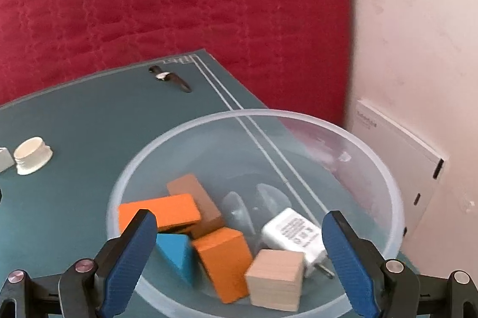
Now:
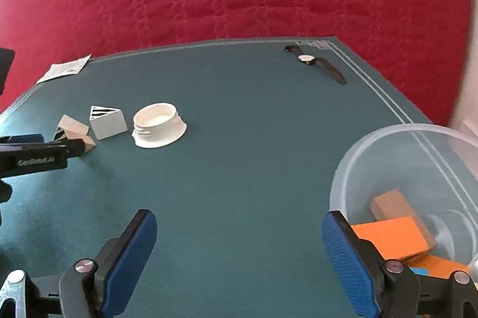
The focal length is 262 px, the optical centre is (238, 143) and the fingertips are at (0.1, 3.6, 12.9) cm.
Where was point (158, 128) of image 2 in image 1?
[29, 157]
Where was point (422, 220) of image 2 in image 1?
[209, 196]
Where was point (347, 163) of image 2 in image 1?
[139, 158]
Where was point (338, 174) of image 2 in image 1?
[126, 169]
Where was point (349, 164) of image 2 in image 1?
[141, 158]
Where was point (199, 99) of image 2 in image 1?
[69, 128]
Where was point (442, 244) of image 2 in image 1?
[237, 215]
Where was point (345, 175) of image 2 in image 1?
[130, 168]
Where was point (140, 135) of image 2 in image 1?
[19, 166]
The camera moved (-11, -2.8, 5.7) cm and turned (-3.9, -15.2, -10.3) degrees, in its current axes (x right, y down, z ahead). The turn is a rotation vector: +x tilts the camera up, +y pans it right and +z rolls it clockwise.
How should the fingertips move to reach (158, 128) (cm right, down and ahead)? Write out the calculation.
Same point in image 1: (29, 157)
Lens distortion: too large to triangulate
Depth ~ 26.7 cm
Right of the camera ~ -8.4 cm
Down from the camera ~ -1.6 cm
Offset = (right, down, depth) - fingertips = (-8.4, -1.6, 26.7) - (0.1, 3.6, 12.9) = (-8.5, -5.2, 13.8) cm
Between the fingers? no
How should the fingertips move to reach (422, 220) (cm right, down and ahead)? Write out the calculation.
Same point in image 1: (209, 196)
Lens distortion: too large to triangulate
Depth ~ 15.3 cm
Right of the camera ~ 13.7 cm
Down from the camera ~ 5.7 cm
Offset = (right, down, depth) - fingertips = (13.7, 5.7, 15.3) - (0.1, 3.6, 12.9) = (13.6, 2.1, 2.4) cm
Between the fingers? no
